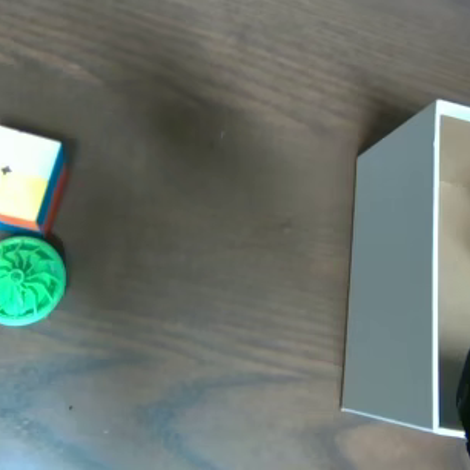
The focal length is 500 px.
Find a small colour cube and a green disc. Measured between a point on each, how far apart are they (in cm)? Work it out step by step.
Small colour cube: pixel (11, 175), depth ≈ 27.9 cm
Green disc: pixel (20, 272), depth ≈ 28.8 cm
Gap in the image plane ≈ 5.6 cm
Depth gap = 28.8 − 27.9 = 0.9 cm
Straight-line distance = √(gap in the image plane² + depth gap²) = √(5.6² + 0.9²) = 5.7 cm
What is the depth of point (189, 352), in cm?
32.3
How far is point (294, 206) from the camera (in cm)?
36.9
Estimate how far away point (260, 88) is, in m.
0.392
